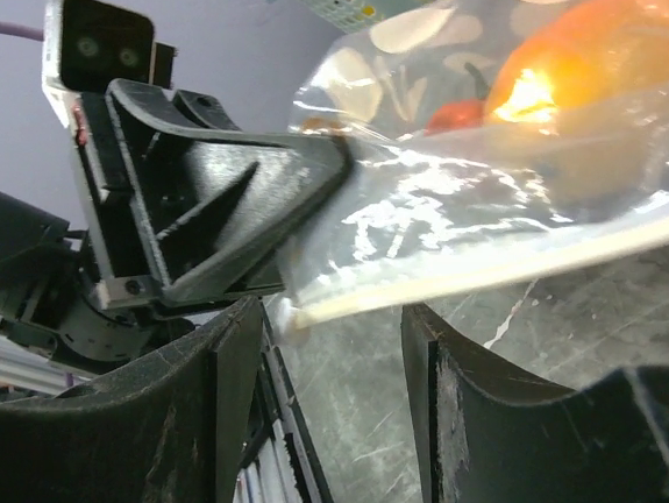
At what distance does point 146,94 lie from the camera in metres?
0.189

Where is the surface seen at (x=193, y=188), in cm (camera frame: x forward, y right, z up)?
(17.4, -5.3, 2.4)

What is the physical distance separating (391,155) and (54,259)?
186 millimetres

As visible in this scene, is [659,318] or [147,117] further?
[659,318]

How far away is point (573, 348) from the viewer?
0.732 feet

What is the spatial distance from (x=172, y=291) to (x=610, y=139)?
0.138 m

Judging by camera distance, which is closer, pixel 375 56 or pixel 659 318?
pixel 375 56

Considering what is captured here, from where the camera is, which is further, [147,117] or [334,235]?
[147,117]

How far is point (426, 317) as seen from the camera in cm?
11.8

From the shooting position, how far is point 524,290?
0.863ft

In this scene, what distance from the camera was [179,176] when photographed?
0.181 metres

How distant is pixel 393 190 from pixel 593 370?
0.156 meters

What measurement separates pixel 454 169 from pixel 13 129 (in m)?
0.683

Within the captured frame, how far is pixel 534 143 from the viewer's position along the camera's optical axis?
0.102 metres

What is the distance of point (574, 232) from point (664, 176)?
0.060 ft

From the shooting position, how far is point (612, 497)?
1.22 inches

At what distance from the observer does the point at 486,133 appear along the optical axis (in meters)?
0.110

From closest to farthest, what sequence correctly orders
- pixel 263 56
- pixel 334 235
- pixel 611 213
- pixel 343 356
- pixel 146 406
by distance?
pixel 146 406, pixel 611 213, pixel 334 235, pixel 343 356, pixel 263 56

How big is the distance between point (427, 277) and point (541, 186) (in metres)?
0.033

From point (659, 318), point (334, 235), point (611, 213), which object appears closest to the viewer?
point (611, 213)

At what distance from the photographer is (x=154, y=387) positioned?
7.6 cm

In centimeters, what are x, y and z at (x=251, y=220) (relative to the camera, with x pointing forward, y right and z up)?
(15.1, -2.7, 1.0)

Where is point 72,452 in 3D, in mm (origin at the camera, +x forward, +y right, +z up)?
(47, -26, -20)
